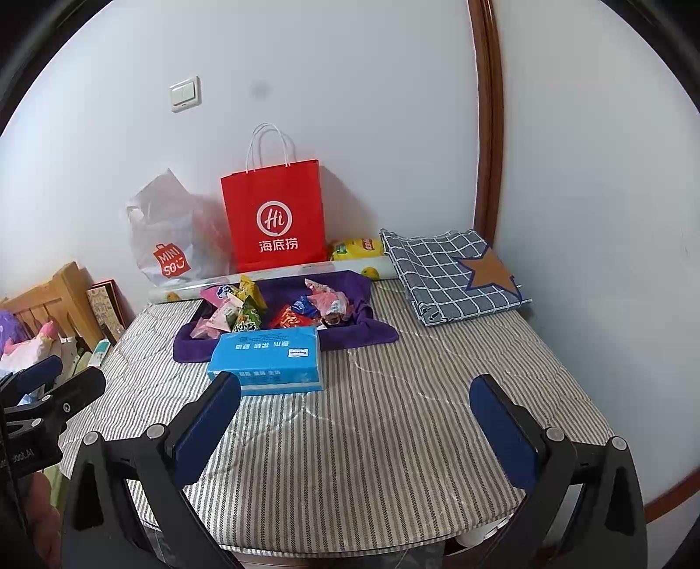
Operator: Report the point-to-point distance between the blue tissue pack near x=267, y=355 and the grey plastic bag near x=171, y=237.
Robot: 0.417 metres
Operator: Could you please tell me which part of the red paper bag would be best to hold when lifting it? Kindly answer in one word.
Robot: Handles
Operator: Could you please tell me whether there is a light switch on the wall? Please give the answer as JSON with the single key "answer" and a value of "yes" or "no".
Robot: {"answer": "yes"}
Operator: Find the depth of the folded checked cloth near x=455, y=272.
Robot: 0.571 metres
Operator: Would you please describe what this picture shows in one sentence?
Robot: A gripper's dark jaws are in front of a table with a striped cover, which holds a red paper bag, a white plastic bag, a blue package, small colourful packets on something purple, and a folded checked cloth with a brown star.
